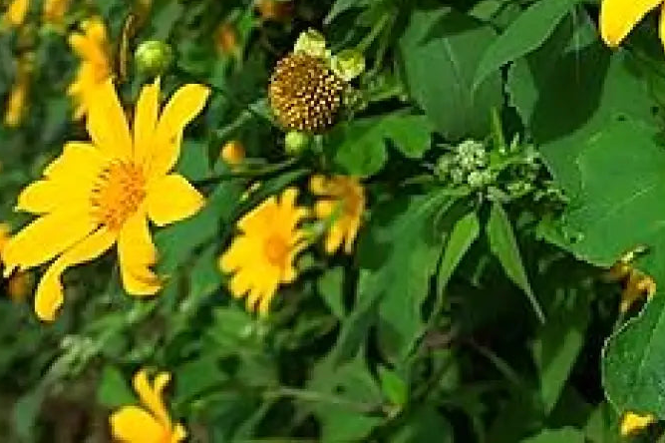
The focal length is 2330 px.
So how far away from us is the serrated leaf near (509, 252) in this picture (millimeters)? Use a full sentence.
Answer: The serrated leaf near (509, 252) lies at roughly 621mm from the camera.
